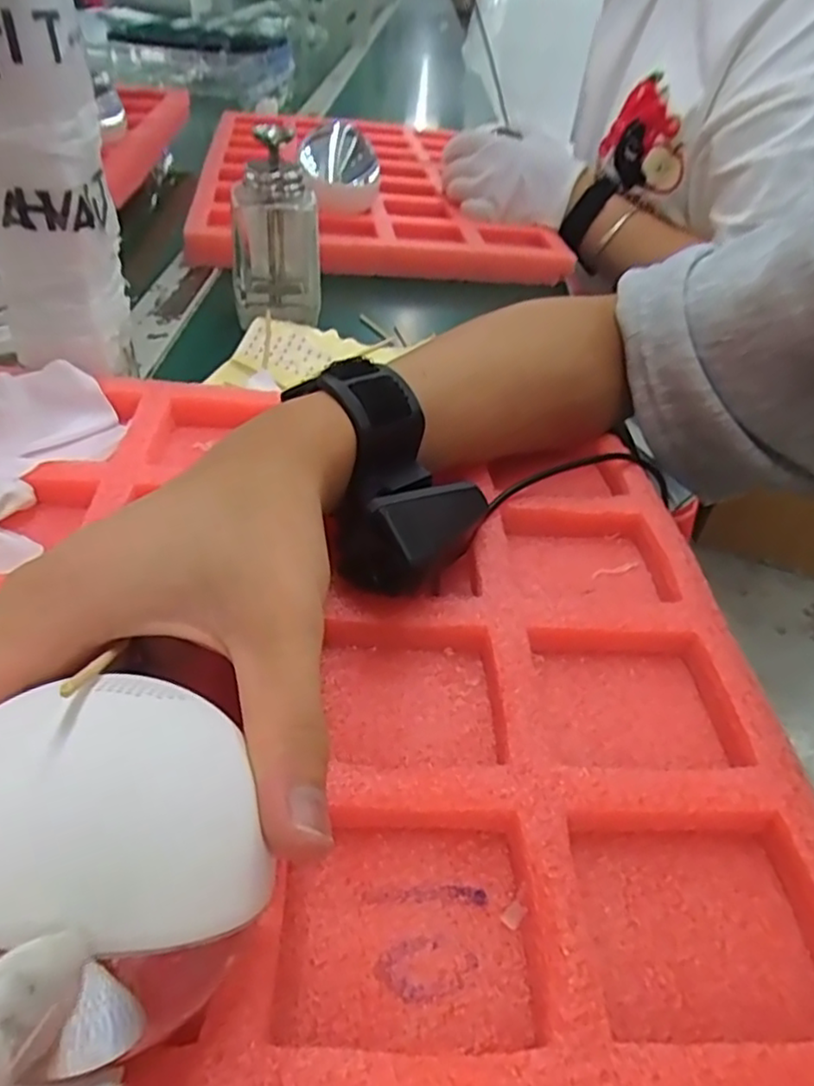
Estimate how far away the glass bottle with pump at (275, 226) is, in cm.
46.1
